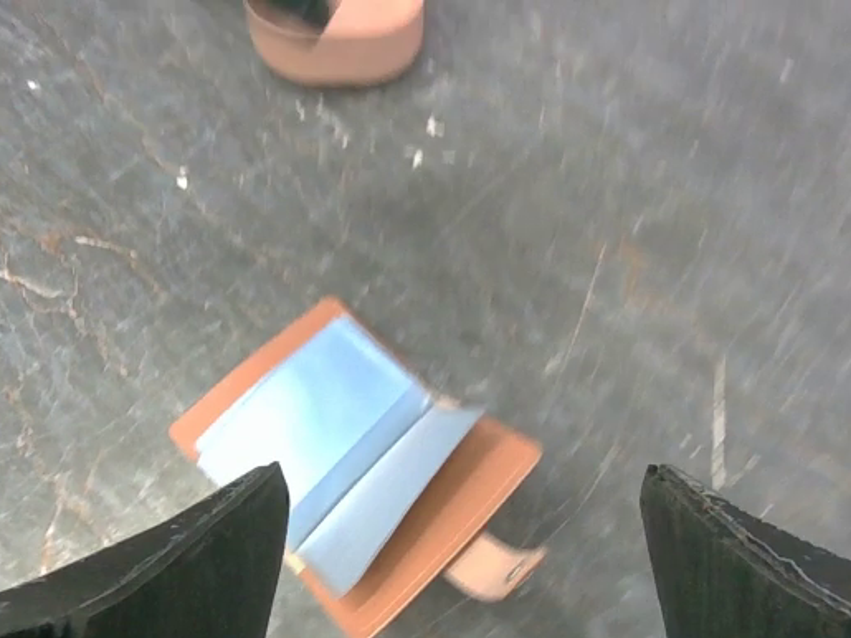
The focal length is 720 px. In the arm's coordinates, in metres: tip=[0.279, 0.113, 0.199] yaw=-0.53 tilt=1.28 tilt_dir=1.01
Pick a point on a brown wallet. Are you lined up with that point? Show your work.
Brown wallet: at (437, 544)
Going straight down, the gripper lands at: (422, 574)
Gap right in the picture: about 0.005 m
Gap up in the picture: about 0.012 m
Picture right, in the arm's axes = (cos(yaw), sin(yaw)) = (cos(-0.53), sin(-0.53)) = (0.863, -0.506)
Picture up, in the arm's axes = (-sin(yaw), cos(yaw)) = (0.506, 0.863)
Move = gap right * picture right + gap up * picture up = 0.005 * (0.863, -0.506) + 0.012 * (0.506, 0.863) = (0.010, 0.008) m
Goal = tip + move = (0.279, 0.113) + (0.010, 0.008) = (0.289, 0.121) m
Distance to move = sqrt(0.010^2 + 0.008^2) = 0.013 m
Lined up (within 0.02 m)? 0.013 < 0.02, so yes
